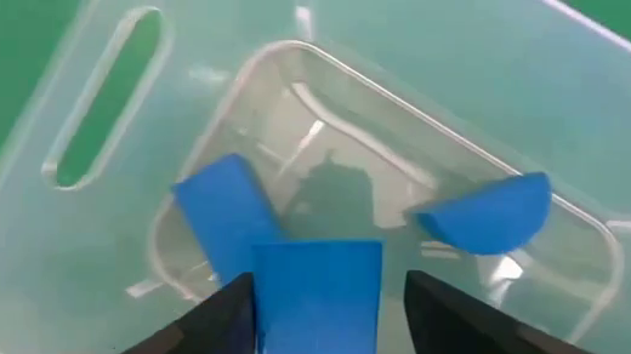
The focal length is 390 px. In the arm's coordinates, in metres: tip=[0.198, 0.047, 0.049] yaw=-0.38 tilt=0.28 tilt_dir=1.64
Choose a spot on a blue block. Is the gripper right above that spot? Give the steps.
Blue block: at (317, 312)
Spot straight below the gripper: (329, 287)
Error right in the image ≈ -0.003 m
Error up in the image ≈ -0.006 m
Image right, in the arm's axes = (cos(yaw), sin(yaw)) = (cos(-0.38), sin(-0.38)) = (0.929, -0.371)
Image up, in the arm's axes = (-sin(yaw), cos(yaw)) = (0.371, 0.929)
Move = error right × image right + error up × image up = -0.003 × (0.929, -0.371) + (-0.006) × (0.371, 0.929) = (-0.005, -0.004) m
New position = tip + move = (0.198, 0.047) + (-0.005, -0.004) = (0.193, 0.043) m
Length of the move = √((-0.005)² + (-0.004)²) = 0.006 m
Lined up (within 0.02 m)? 0.006 < 0.02, so yes
